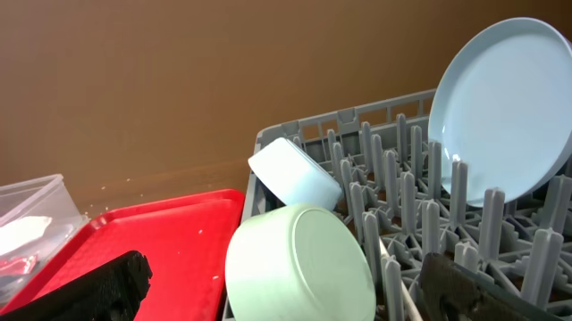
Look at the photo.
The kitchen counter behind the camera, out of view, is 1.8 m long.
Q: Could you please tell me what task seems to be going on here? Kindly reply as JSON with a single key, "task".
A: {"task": "loading or unloading a dish rack"}
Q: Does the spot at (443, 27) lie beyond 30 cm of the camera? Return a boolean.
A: true
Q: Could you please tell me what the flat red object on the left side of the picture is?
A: A red tray
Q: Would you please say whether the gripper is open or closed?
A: It is open
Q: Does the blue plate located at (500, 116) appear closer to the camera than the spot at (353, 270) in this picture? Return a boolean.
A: false
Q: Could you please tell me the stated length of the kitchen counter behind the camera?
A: The kitchen counter behind the camera is stated to be 1.8 m long.
